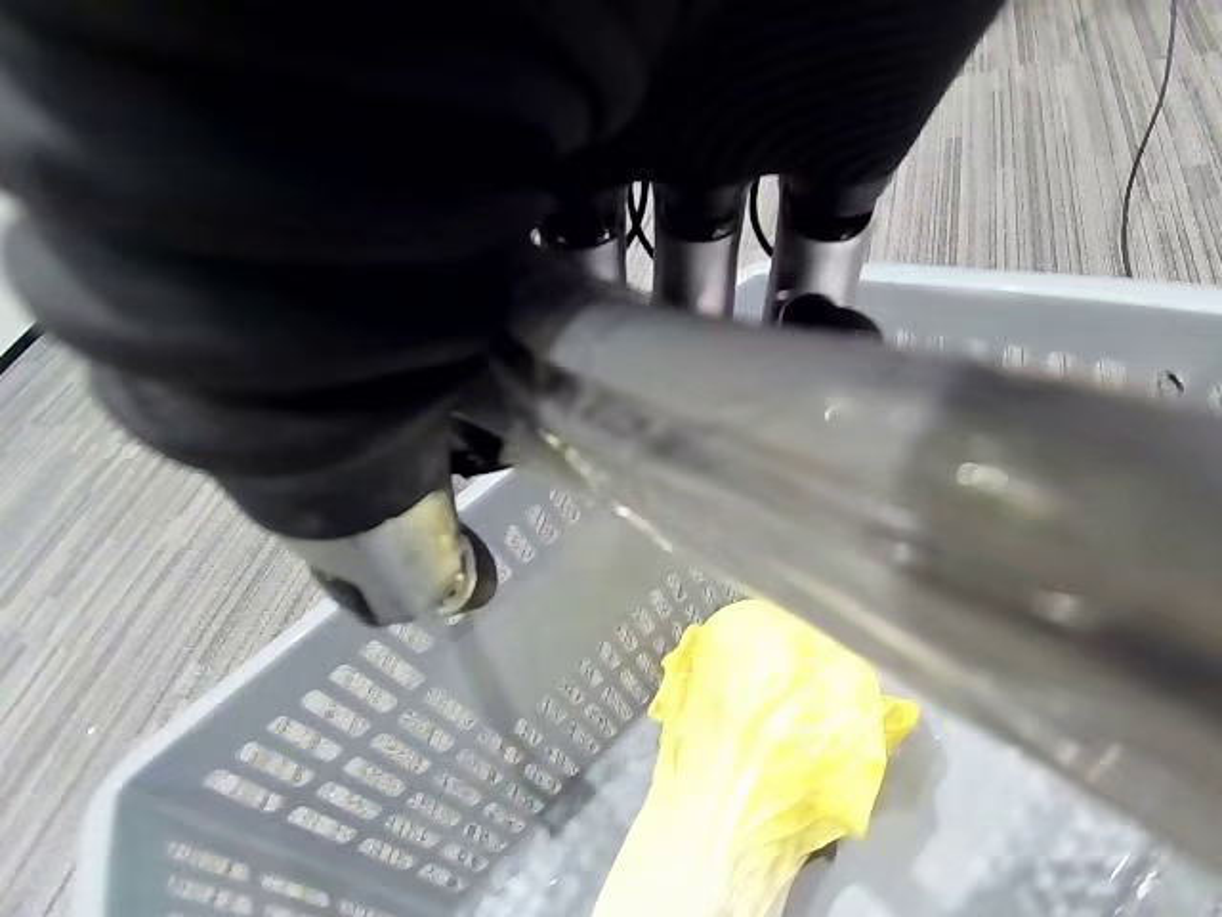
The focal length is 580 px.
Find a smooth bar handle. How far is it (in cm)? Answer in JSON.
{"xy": [917, 497], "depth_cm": 5.0}
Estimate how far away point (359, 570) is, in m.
0.087
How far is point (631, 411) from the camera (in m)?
0.067
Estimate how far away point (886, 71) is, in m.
0.065
